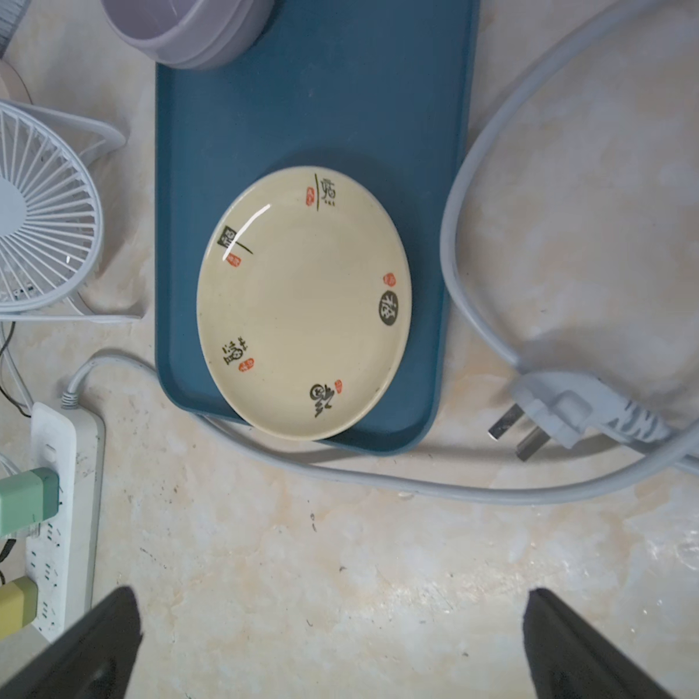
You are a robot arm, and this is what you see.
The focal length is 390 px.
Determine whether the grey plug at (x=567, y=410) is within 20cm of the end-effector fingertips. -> yes
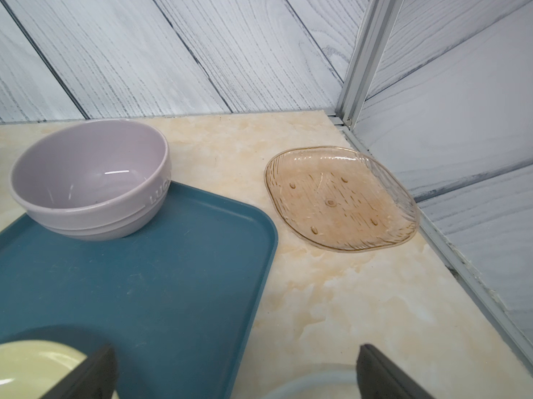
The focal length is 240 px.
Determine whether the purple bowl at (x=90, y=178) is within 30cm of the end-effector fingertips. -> yes
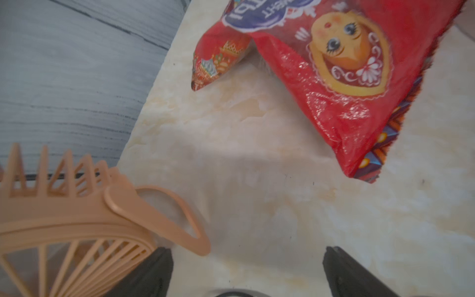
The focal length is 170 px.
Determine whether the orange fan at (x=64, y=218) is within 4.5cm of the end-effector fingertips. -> no
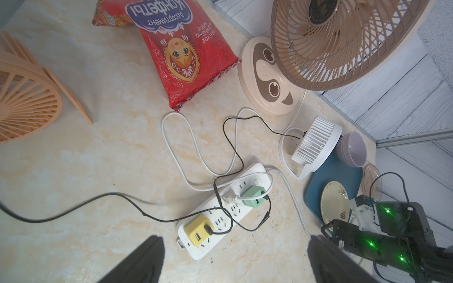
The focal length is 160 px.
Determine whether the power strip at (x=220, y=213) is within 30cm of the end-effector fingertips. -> yes
